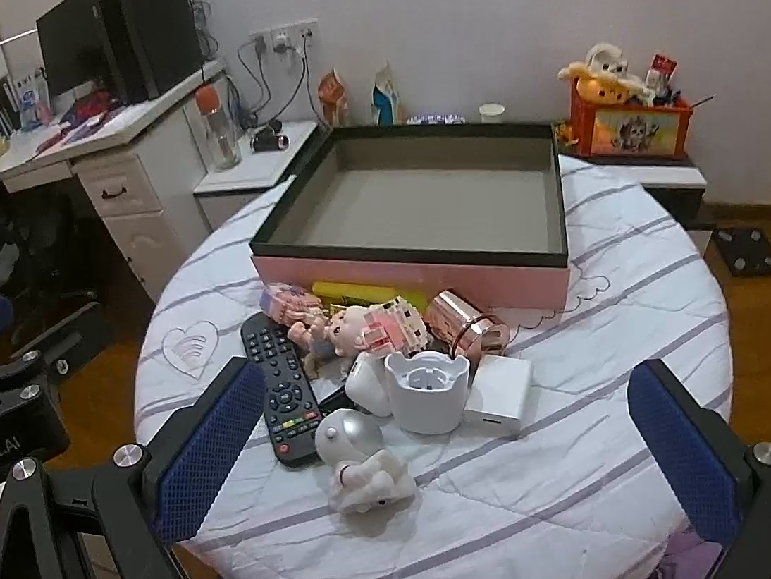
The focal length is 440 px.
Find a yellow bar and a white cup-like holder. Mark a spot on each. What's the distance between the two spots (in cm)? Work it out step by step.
Yellow bar: at (357, 291), depth ≈ 36.8 cm
White cup-like holder: at (428, 392), depth ≈ 26.2 cm
Difference across the image ≈ 8.2 cm
Depth difference = 36.8 - 26.2 = 10.6 cm
Distance = √(difference across the image² + depth difference²) = √(8.2² + 10.6²) = 13.4 cm
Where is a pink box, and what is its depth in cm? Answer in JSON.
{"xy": [410, 276], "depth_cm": 35.8}
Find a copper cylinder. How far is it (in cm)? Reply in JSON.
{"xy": [459, 318], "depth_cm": 31.4}
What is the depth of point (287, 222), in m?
0.438
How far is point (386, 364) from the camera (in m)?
0.271
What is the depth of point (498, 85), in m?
1.293
